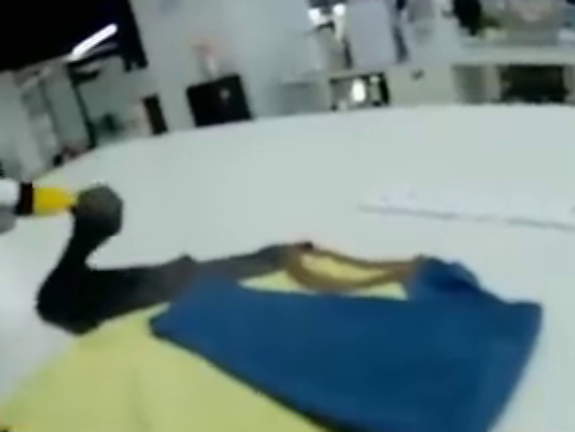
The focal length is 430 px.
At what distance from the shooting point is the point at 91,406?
0.878ft

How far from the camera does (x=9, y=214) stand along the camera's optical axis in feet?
1.116

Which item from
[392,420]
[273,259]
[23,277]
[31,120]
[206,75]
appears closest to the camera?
[392,420]

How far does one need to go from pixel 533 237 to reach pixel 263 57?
109.78 inches

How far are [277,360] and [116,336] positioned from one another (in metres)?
0.161

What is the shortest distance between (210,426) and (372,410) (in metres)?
0.100

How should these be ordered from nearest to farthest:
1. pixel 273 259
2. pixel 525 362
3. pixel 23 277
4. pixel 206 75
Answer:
pixel 525 362, pixel 273 259, pixel 23 277, pixel 206 75

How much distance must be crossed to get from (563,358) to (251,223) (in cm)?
40.6

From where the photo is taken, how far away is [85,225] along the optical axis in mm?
383

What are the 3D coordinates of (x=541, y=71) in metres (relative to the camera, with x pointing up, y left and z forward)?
(1.092, -1.923, 2.635)

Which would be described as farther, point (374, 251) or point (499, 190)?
point (499, 190)

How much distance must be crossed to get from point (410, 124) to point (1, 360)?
33.73 inches

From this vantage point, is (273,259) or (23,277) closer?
(273,259)

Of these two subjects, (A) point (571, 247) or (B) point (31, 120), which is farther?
(B) point (31, 120)

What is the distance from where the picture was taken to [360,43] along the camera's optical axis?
93.66 inches

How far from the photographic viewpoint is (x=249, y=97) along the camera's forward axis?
110.86 inches

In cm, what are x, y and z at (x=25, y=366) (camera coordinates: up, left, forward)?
(-14.5, 25.3, 33.5)

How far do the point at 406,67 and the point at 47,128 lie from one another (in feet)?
17.009

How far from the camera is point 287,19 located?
3.064 metres

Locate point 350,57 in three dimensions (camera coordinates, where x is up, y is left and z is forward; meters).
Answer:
(0.987, -0.403, 2.496)

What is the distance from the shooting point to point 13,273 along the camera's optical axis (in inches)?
22.83

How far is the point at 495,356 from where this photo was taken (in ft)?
0.776

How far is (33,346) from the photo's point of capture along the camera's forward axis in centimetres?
36.8
